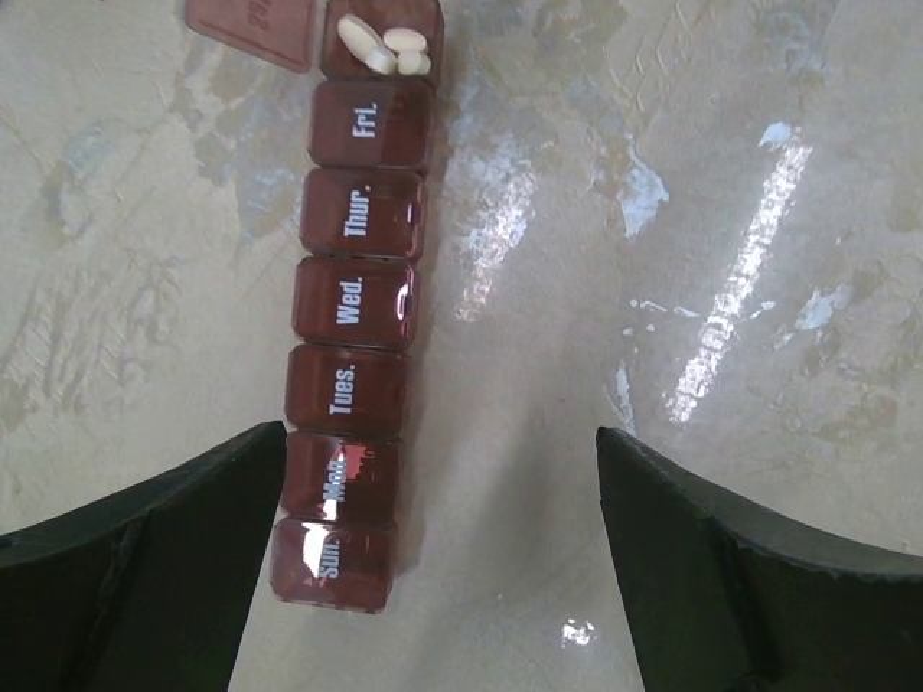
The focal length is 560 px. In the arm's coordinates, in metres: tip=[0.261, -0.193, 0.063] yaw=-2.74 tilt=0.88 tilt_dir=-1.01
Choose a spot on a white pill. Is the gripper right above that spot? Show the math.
White pill: at (398, 39)
Going straight down, the gripper lands at: (472, 424)
Offset right in the picture ≈ -0.020 m
Offset up in the picture ≈ 0.126 m
Picture right, in the arm's axes = (cos(yaw), sin(yaw)) = (cos(-2.74), sin(-2.74)) = (-0.920, -0.391)
Picture up, in the arm's axes = (-sin(yaw), cos(yaw)) = (0.391, -0.920)
Move = offset right × picture right + offset up × picture up = -0.020 × (-0.920, -0.391) + 0.126 × (0.391, -0.920) = (0.068, -0.108) m
Target = tip + move = (0.261, -0.193) + (0.068, -0.108) = (0.329, -0.301) m
Length of the move = √(0.068² + (-0.108)²) = 0.128 m
Lined up (within 0.02 m)? 0.128 ≥ 0.02, so no
